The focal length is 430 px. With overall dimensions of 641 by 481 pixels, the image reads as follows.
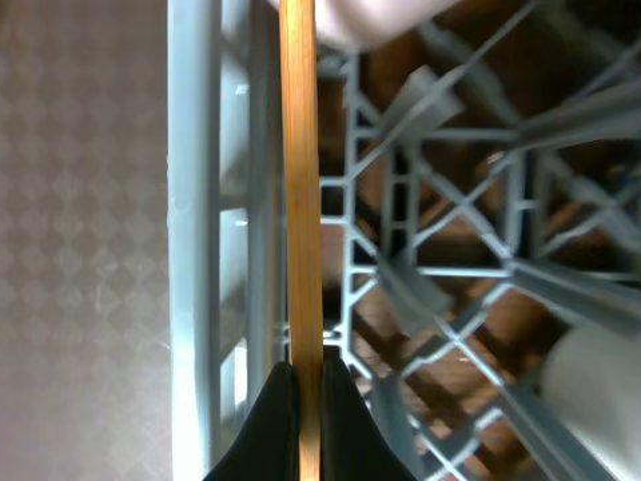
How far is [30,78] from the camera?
192 millimetres

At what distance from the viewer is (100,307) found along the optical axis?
0.658 feet

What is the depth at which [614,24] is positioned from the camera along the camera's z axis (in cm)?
17.9

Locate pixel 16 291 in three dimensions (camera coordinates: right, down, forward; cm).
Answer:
(-14.7, 2.5, 20.2)

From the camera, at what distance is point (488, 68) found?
182 millimetres

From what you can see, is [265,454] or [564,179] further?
[564,179]

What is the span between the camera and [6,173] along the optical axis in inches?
7.75

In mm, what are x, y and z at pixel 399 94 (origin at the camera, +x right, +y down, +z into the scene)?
(33, -62, 184)

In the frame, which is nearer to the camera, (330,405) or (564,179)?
(330,405)

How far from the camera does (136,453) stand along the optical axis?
8.13 inches

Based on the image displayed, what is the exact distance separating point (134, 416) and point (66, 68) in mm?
166

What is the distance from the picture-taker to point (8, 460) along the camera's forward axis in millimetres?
210

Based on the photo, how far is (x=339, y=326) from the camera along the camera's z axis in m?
0.19

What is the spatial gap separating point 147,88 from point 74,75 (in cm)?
3.6

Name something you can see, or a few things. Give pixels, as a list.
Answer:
- wooden chopstick [301,175]

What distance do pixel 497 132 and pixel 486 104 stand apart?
0.01 metres

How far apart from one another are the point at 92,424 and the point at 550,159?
0.24 m
